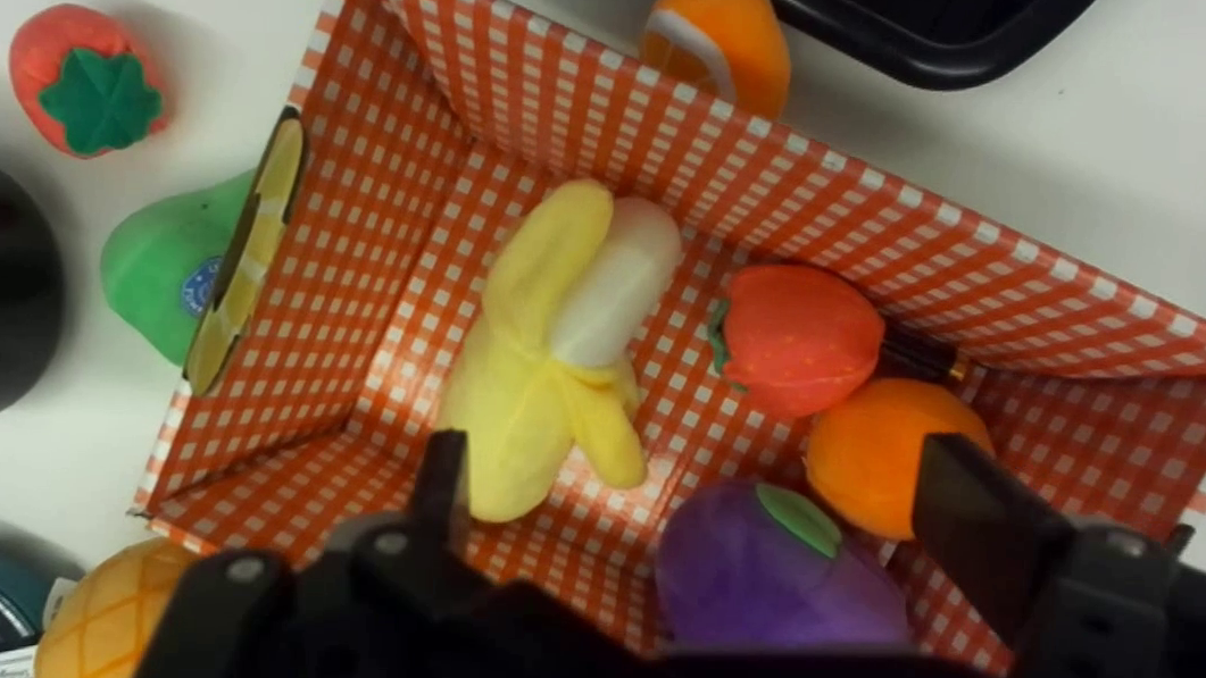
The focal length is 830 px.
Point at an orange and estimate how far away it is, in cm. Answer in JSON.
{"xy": [865, 443], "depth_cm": 26.5}
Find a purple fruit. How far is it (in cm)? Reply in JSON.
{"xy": [764, 579], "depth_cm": 25.8}
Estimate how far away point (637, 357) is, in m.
0.317
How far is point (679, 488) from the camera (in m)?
0.320
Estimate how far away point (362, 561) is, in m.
0.111
